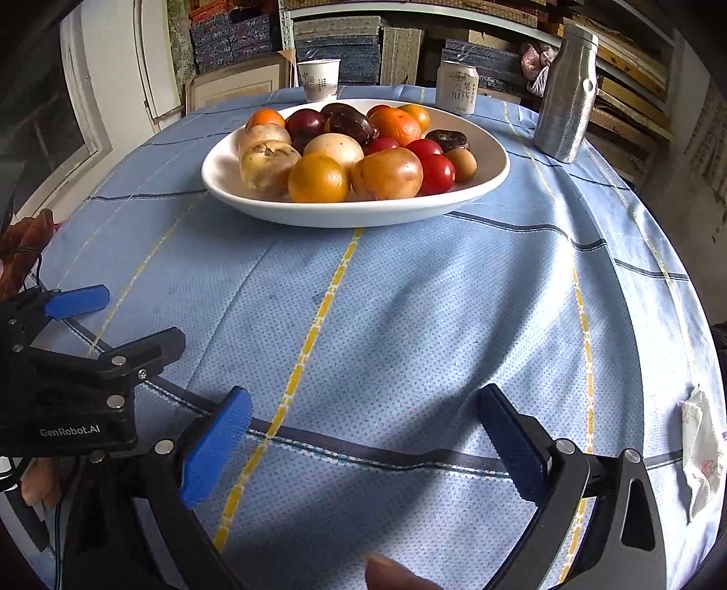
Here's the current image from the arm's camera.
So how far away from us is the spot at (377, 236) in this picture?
6.7 inches.
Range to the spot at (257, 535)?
3.0 inches.
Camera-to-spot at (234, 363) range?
4.8 inches.
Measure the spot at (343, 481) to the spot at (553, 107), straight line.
17.3 inches.
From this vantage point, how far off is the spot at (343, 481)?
3.6 inches.
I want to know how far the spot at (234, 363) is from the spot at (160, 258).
4.8 inches.
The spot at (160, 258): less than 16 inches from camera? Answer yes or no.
Yes.
